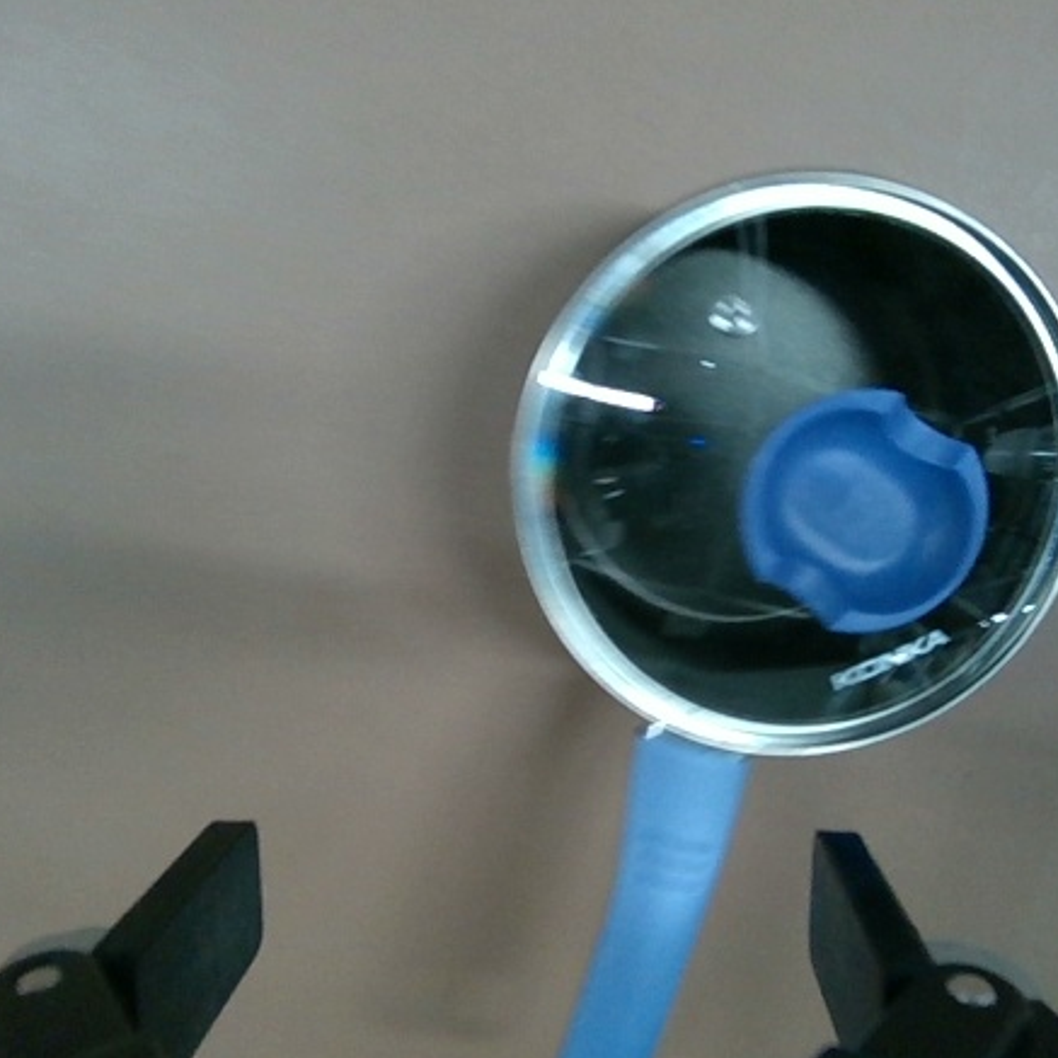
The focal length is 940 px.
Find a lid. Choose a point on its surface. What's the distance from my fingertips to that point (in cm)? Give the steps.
Where the fingertips would meet: at (537, 883), depth ≈ 16.4 cm
Lid: at (807, 439), depth ≈ 23.4 cm
Forward = object depth - fingertip depth = 23.4 - 16.4 = 7.0 cm
Right of the fingertips ≈ 6.3 cm
Down from the fingertips ≈ -8.4 cm
Total distance = √(forward² + right² + down²) = √(7.0² + 6.3² + (-8.4)²) = 12.6 cm
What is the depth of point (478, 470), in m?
0.356
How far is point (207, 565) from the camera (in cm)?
35.7
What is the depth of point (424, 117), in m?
0.329
